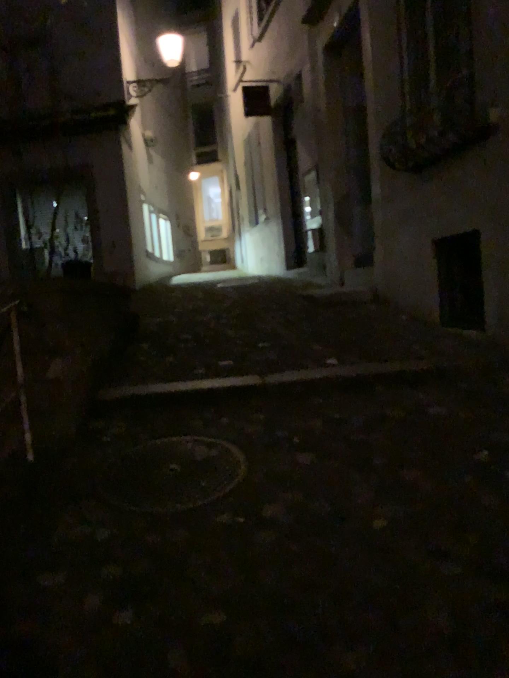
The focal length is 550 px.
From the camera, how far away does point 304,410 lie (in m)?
3.18

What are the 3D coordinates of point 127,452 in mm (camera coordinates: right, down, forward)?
(-635, 612, 2787)

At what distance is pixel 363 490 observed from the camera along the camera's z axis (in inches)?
93.3

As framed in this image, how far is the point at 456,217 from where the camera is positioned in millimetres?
4262

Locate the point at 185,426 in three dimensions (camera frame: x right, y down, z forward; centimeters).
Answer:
(-37, 52, 305)

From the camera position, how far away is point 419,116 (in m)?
3.92

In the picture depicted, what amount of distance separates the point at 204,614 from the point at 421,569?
0.74m

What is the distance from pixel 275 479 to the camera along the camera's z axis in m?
2.47

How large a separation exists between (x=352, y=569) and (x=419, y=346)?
2489mm

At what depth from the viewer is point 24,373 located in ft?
9.38

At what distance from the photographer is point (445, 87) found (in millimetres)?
3799

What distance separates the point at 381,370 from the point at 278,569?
1.99 metres

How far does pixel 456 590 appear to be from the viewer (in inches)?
69.8

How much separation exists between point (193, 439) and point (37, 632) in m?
1.32

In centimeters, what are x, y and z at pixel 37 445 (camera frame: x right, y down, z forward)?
(-109, 57, 278)

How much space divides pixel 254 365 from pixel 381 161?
7.31 feet

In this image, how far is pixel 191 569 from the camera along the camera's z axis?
6.24 ft
